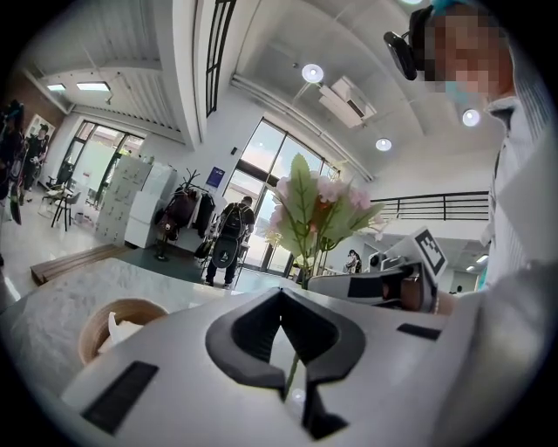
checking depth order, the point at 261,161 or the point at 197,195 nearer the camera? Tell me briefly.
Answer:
The point at 197,195 is nearer the lens.
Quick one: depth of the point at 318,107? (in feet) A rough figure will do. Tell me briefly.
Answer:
I'd estimate 12 ft.
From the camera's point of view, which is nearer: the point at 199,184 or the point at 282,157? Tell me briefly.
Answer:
The point at 199,184 is nearer.
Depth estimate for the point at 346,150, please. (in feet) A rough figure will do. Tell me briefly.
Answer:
The depth is 14 ft.
